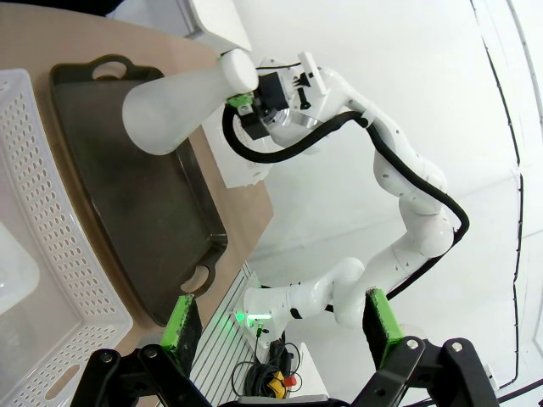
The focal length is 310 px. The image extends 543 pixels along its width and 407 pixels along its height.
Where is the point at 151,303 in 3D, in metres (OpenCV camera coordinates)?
(-0.174, 0.140, 0.411)

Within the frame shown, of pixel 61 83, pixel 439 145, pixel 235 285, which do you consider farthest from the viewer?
pixel 439 145

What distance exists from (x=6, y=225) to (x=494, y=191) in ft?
6.360

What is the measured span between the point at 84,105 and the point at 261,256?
1.800m

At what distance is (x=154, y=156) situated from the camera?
20.09 inches

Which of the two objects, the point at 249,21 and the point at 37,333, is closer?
the point at 37,333

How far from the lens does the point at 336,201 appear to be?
6.011 ft

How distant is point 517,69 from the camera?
1.132 meters

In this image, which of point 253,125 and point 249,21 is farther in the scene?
point 249,21

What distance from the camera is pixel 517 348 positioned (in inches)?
68.75

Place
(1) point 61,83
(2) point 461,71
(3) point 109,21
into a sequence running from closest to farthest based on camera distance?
(1) point 61,83 < (3) point 109,21 < (2) point 461,71

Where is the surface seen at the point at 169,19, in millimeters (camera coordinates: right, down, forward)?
(-543, -1002, 1373)

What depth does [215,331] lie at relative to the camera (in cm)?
81.6

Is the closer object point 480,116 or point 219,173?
point 219,173

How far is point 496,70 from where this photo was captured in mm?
1176

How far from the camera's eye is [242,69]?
330mm

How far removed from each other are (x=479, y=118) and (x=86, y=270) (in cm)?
172.6

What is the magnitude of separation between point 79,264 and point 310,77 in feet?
1.334

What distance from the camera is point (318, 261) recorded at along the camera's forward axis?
2027mm

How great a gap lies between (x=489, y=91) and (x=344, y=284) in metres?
1.271

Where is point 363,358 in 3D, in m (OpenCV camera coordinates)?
(0.699, 1.139, 2.072)

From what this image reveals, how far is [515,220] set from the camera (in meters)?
1.431

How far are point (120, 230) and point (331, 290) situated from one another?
0.737m
